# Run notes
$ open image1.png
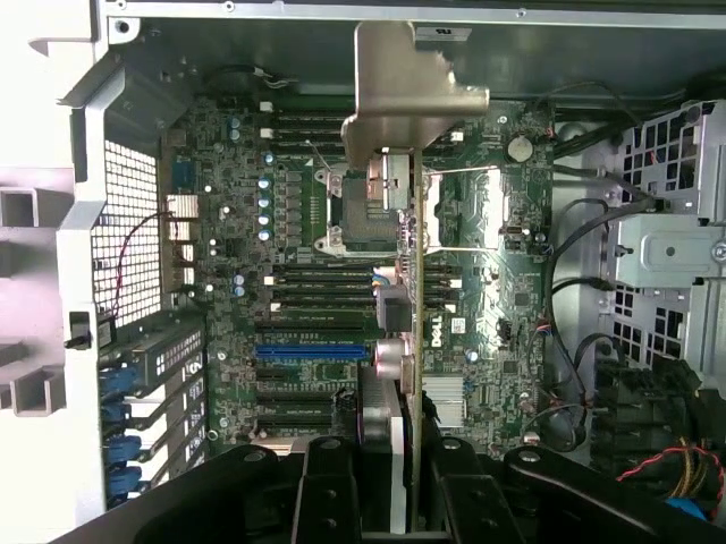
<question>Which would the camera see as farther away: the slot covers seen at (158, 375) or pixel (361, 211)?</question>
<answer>pixel (361, 211)</answer>
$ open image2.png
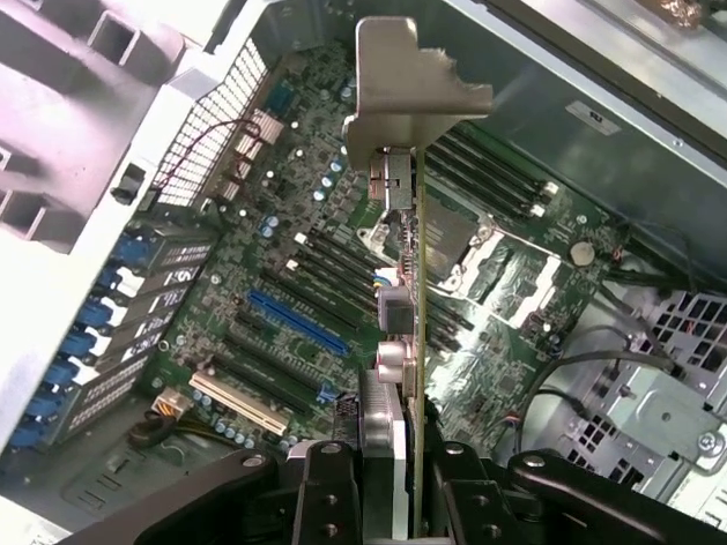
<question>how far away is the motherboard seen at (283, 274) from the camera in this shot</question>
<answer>36.7 cm</answer>
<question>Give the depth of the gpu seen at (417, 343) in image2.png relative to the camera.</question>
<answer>12.5 cm</answer>
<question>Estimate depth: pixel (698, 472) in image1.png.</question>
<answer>29.9 cm</answer>
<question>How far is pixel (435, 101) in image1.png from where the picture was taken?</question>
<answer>9.1 cm</answer>
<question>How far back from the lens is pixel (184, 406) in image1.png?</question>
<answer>33.0 cm</answer>
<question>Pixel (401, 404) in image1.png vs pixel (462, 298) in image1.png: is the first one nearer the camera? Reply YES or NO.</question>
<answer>YES</answer>
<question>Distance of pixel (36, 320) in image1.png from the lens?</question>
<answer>38.1 cm</answer>
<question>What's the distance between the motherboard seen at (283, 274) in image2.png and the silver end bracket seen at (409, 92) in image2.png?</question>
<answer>28.7 cm</answer>
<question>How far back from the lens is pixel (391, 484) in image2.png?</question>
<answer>11.2 cm</answer>
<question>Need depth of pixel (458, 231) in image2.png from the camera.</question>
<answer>36.5 cm</answer>
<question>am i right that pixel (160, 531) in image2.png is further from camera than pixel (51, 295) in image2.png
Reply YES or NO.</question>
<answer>NO</answer>
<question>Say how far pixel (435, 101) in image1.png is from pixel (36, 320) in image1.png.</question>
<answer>42.0 cm</answer>
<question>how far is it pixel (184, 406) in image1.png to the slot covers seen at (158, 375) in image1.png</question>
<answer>6.1 cm</answer>
